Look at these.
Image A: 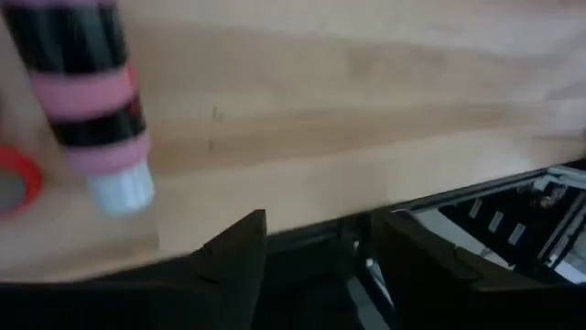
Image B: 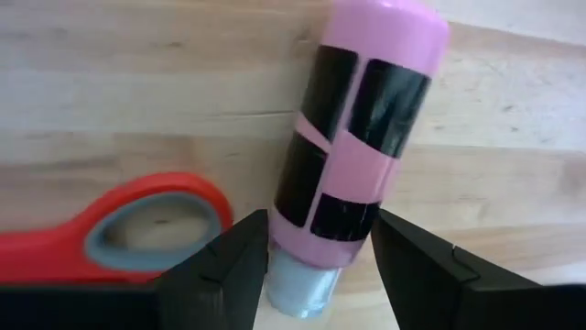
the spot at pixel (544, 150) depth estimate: 14.9cm
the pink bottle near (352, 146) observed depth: 8.0cm
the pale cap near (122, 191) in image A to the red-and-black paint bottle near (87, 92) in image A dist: 4.7cm
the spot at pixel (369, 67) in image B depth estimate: 7.3cm
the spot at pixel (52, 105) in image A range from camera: 10.8cm
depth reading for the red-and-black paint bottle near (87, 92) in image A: 10.7cm
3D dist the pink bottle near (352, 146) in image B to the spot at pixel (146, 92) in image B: 6.6cm
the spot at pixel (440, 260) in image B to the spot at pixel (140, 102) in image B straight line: 9.6cm
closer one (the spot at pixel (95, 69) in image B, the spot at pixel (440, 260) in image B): the spot at pixel (440, 260) in image B
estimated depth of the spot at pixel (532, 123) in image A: 33.6cm
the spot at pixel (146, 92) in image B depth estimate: 9.3cm
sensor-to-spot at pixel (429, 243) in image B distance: 7.7cm
